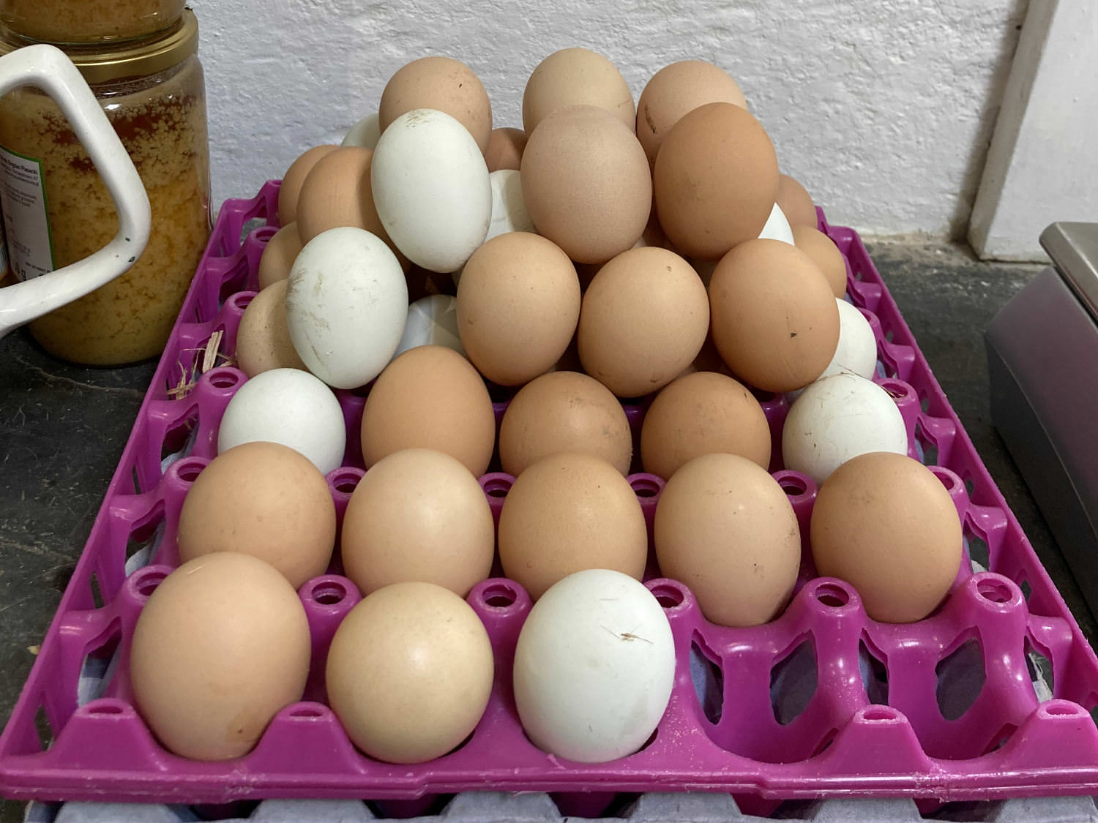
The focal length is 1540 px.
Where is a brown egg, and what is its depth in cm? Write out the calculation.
Pixel: (217, 655)
Edges: (182, 756), (252, 559)
Apparent span = sqrt((252 - 182)**2 + (756 - 559)**2) = 209 px
Physical span ~ 5.4 cm
Distance = focal length * physical span / apparent span = 1540 * 5.4 / 209 = 39.8 cm
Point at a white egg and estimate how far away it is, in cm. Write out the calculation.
Pixel: (593, 667)
Edges: (577, 759), (610, 570)
Apparent span = sqrt((610 - 577)**2 + (759 - 570)**2) = 192 px
Physical span ~ 4.9 cm
Distance = focal length * physical span / apparent span = 1540 * 4.9 / 192 = 39.3 cm
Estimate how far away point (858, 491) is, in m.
0.451
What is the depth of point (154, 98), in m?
0.564
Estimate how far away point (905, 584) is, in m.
0.444
